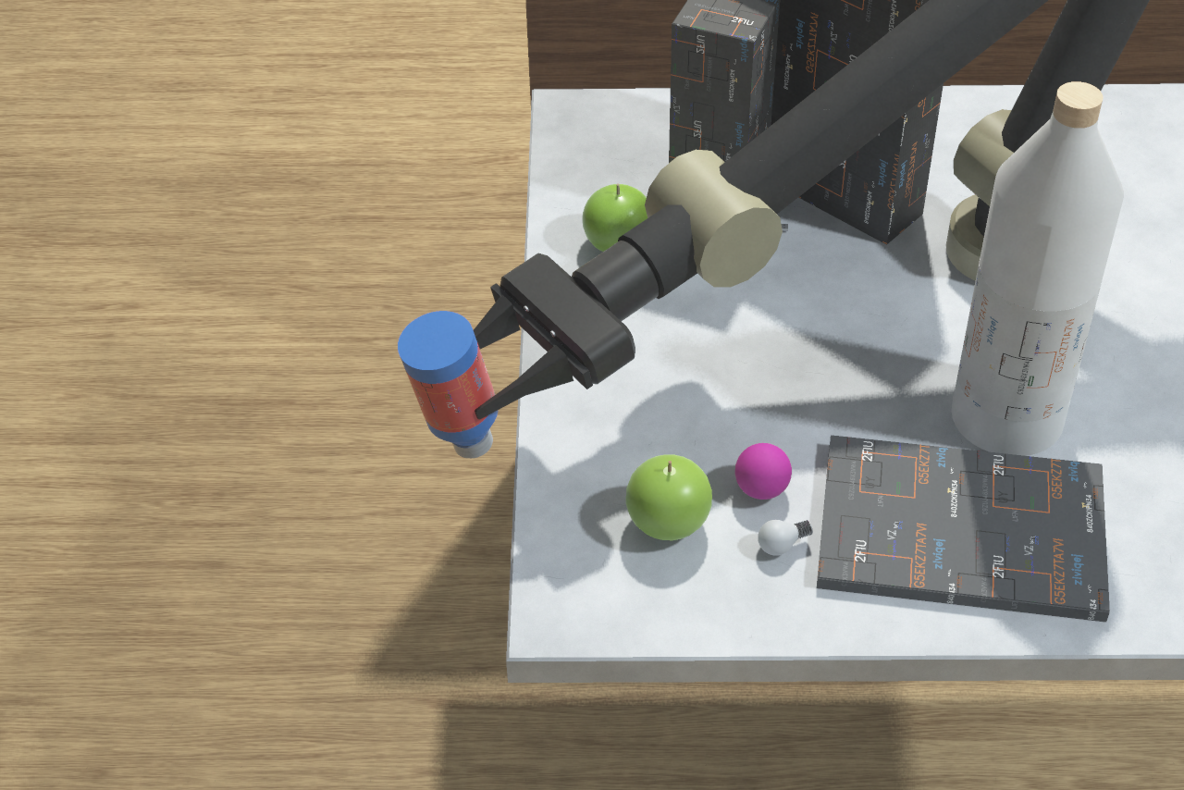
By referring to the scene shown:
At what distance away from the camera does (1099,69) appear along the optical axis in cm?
139.4

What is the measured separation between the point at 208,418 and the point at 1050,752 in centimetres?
111.6

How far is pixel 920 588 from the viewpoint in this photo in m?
1.274

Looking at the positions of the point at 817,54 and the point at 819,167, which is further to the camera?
the point at 817,54

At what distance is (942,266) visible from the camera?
5.016ft

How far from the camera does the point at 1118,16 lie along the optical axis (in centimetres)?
136.6

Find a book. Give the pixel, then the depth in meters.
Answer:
(965, 528), 1.312 meters

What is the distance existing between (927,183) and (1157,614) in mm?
455

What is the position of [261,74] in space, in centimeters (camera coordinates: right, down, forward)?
(-52.3, -50.6, 281.2)

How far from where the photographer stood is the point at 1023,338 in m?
1.288

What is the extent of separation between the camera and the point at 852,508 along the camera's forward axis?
52.26 inches

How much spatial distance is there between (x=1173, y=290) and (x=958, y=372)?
252 mm

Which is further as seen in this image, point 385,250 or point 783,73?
point 385,250

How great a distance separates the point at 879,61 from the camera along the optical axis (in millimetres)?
1316

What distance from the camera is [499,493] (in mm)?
2202

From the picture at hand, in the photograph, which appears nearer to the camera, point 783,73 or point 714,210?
point 714,210

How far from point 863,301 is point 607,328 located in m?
0.314

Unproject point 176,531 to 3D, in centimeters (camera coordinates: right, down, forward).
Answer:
(-50.6, 16.6, 216.7)
